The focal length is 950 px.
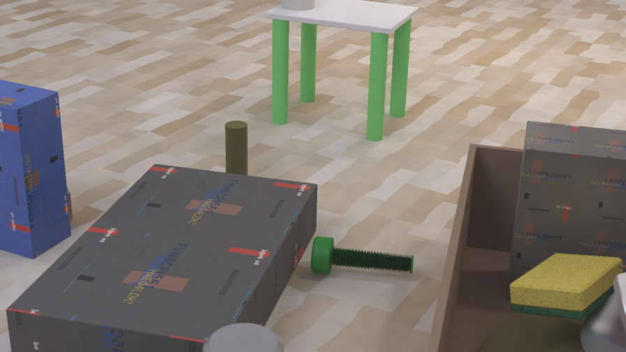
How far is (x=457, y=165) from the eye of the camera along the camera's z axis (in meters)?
1.232

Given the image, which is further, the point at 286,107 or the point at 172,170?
the point at 286,107

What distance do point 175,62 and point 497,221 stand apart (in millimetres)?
776

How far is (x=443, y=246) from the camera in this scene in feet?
3.381

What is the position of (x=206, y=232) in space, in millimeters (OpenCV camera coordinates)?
(-104, 56, 923)

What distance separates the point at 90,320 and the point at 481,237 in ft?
1.437

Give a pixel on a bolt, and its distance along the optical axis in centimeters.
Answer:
(353, 258), 95.4 centimeters

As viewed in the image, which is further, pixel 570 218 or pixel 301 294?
pixel 301 294

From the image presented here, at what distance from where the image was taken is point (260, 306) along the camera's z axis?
854 mm

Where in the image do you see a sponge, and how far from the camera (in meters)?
[565, 286], 0.767 meters

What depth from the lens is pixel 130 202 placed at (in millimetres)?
979

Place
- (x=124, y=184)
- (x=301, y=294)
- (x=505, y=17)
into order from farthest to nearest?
1. (x=505, y=17)
2. (x=124, y=184)
3. (x=301, y=294)

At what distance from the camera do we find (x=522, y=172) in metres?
0.857

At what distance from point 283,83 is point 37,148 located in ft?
1.489

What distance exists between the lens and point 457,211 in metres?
0.837

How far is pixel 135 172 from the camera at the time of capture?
3.903 ft

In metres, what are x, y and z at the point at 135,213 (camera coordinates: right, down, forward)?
(-0.180, 0.038, 0.957)

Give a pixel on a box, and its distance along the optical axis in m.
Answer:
(170,265), 0.864 m

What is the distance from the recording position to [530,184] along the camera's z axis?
33.85 inches

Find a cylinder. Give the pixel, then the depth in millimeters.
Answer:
[236,147], 1101 millimeters

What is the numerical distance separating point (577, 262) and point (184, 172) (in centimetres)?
44.5
